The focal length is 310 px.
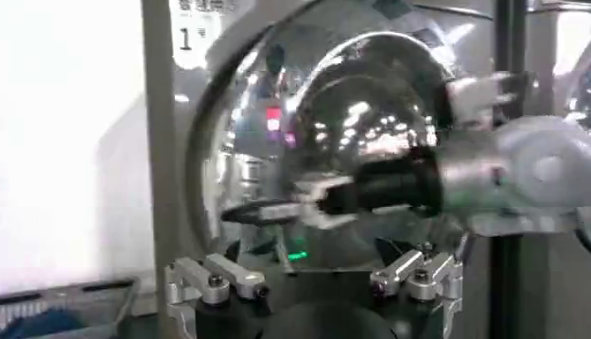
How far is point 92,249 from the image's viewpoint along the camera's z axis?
49.39 inches

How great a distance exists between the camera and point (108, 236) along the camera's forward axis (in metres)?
1.270

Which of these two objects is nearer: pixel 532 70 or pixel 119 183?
pixel 532 70

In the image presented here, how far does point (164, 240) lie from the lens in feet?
1.681

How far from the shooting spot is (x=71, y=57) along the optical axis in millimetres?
1180

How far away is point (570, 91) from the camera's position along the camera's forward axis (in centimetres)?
65.8

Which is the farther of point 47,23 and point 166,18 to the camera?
point 47,23

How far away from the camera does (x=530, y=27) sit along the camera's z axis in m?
0.653

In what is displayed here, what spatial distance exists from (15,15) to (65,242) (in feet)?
2.798

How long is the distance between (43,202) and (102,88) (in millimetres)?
497

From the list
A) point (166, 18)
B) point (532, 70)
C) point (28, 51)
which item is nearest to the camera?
point (166, 18)

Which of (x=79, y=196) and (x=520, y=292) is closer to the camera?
(x=520, y=292)

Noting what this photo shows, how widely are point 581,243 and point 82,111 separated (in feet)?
5.254

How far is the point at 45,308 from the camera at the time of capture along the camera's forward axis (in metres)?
0.967

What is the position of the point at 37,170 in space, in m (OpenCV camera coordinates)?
(-0.983, 0.003, 1.173)

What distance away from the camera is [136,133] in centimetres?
128.2

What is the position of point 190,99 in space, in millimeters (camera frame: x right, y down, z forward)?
(-165, -110, 488)

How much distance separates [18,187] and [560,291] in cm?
169.6

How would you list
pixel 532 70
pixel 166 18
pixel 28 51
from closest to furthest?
pixel 166 18 → pixel 532 70 → pixel 28 51

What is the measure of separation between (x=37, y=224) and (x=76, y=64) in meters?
0.632

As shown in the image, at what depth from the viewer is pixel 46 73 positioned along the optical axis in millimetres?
1158

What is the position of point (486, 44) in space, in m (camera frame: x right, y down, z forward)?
(0.391, -0.255, 0.635)

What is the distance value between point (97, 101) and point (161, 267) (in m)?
1.001
